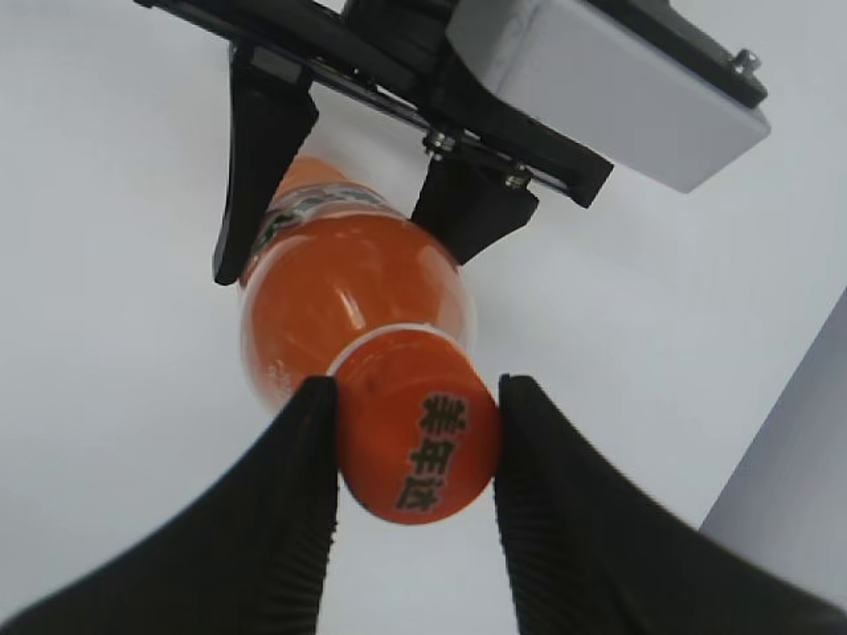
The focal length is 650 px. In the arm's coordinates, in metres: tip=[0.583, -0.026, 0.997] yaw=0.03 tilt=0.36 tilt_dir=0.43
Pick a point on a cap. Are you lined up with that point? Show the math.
Cap: pixel (421, 449)
Going straight down, the gripper lands at: (420, 429)
Error right in the picture ≈ -0.005 m
Error up in the picture ≈ 0.003 m
Picture right, in the arm's axes = (cos(yaw), sin(yaw)) = (cos(0.03), sin(0.03)) = (1.000, 0.030)
Picture up, in the arm's axes = (-sin(yaw), cos(yaw)) = (-0.030, 1.000)
Move = error right × picture right + error up × picture up = -0.005 × (1.000, 0.030) + 0.003 × (-0.030, 1.000) = (-0.005, 0.003) m
New position = tip + move = (0.583, -0.026) + (-0.005, 0.003) = (0.578, -0.023) m
Length of the move = √((-0.005)² + 0.003²) = 0.006 m
Lined up (within 0.02 m)? 0.006 < 0.02, so yes
